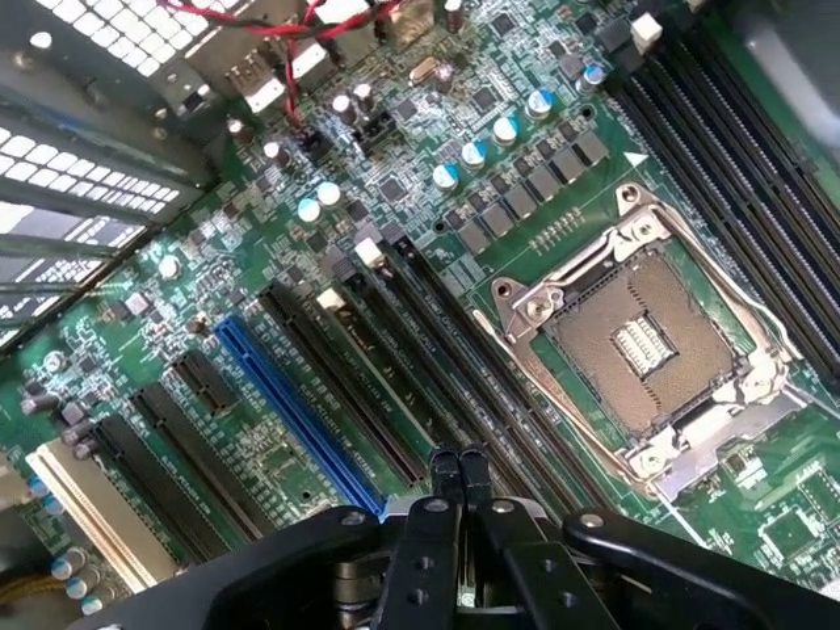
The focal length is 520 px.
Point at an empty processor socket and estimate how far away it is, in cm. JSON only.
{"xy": [643, 349], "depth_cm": 18.8}
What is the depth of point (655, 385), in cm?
18.8
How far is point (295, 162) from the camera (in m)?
0.188
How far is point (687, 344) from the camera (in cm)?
18.6
